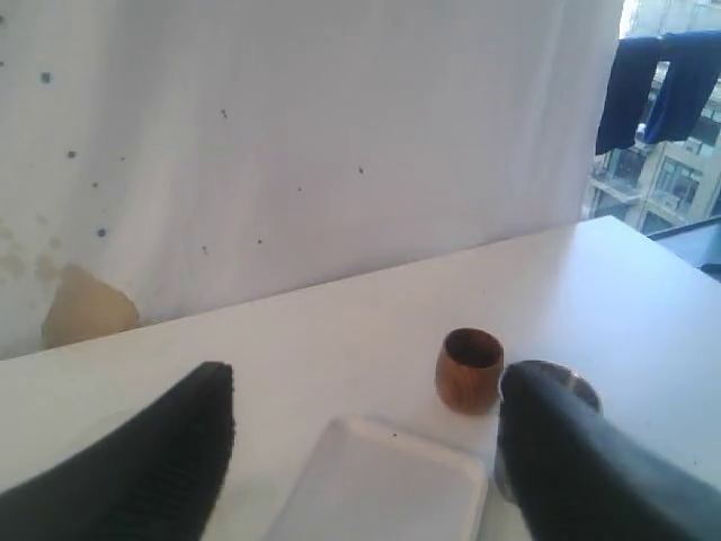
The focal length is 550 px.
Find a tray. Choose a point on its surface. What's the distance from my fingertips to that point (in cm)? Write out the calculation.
Where the fingertips would meet: at (366, 393), depth ~ 12.0 cm
Tray: at (384, 489), depth ~ 54.4 cm
Ahead = object depth - fingertip depth = 54.4 - 12.0 = 42.4 cm
Right of the fingertips ~ 2.4 cm
Down from the fingertips ~ 20.6 cm
Straight-line distance = sqrt(ahead**2 + right**2 + down**2) = sqrt(42.4**2 + 2.4**2 + 20.6**2) = 47.2 cm
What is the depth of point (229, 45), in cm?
60.4
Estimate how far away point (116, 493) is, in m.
0.07
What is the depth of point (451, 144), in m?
0.79
